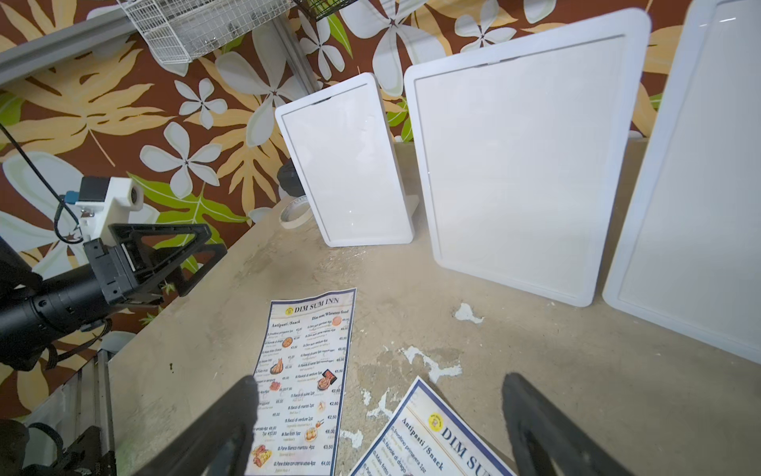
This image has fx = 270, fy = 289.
Query: Along the line the hand is pointing, how far ahead of the fingertips does the menus at x=299, y=374 lie (cm)? Return JSON.
Result: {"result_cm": 16.3}
Query: What lateral offset separates the menus at x=299, y=374 from the gripper's fingertips (cm)? Return JSON. Use signs: + is right.
Result: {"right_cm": -10.0}
